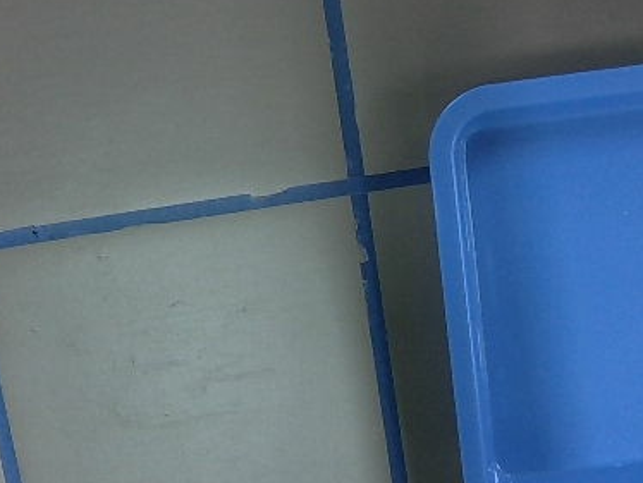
Operator: I want to know how far the spot at (293, 52) is from the camera.
Robot: 46.8 centimeters
Operator: Compute the depth of the spot at (356, 456) in camera coordinates.
Robot: 50.4 centimeters
Operator: How far off is the spot at (544, 79) from whoever took this picture?
Robot: 43.8 centimeters
Operator: How far back from the lens is the spot at (375, 136)?
Robot: 47.5 centimeters
Operator: I'm wondering how far the spot at (375, 136) is from the spot at (356, 456).
Robot: 20.0 centimeters
Operator: Now find how far the spot at (349, 184) is from the spot at (293, 52).
Robot: 8.5 centimeters
Operator: From where this photo was taken, how far away is the spot at (98, 66)?
Robot: 46.8 centimeters
